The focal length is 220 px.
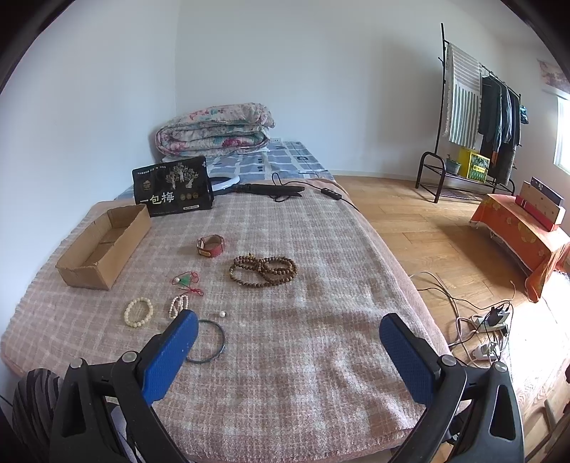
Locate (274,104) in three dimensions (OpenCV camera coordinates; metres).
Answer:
(-0.096, -1.146, 1.479)

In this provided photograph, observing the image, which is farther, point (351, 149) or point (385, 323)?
point (351, 149)

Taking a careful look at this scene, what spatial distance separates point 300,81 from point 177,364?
1.901 meters

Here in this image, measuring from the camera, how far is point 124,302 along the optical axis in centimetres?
30.3

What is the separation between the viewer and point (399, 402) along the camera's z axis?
0.609 ft

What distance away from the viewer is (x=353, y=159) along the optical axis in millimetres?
1819

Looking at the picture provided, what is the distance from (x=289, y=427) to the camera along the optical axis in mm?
175

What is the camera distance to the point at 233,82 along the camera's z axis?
1325mm

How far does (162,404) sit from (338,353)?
235mm

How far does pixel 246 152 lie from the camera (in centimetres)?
125.9

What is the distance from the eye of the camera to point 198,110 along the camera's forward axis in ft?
3.550

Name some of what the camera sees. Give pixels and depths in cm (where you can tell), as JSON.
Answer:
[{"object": "empty cardboard box", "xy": [103, 246], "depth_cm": 43.3}, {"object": "dark bangle", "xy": [208, 341]}, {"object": "clothes rack", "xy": [443, 89]}, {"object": "folded quilt", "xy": [213, 130], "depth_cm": 114.3}, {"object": "smaller pearl bracelet", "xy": [177, 306]}, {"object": "red-strapped watch", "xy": [211, 245], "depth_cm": 44.4}]

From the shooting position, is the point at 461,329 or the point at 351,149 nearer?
the point at 461,329

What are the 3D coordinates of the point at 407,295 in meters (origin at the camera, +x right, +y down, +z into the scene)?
(0.211, 0.084, 0.338)

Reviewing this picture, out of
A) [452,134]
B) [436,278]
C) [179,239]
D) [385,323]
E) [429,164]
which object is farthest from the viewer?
[429,164]

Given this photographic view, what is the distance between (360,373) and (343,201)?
51.4cm

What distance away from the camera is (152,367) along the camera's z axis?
0.060 metres

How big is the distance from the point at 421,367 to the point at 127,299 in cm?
42.3
